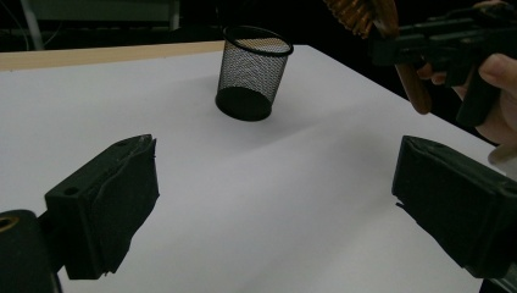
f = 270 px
Q: If the wooden hairbrush slides right in the image, does the sideways gap between it and the cup get smaller?
A: no
Q: To set a block down between the cup and the wooden hairbrush in the image, which side of the cup should it go on, right or left?
A: right
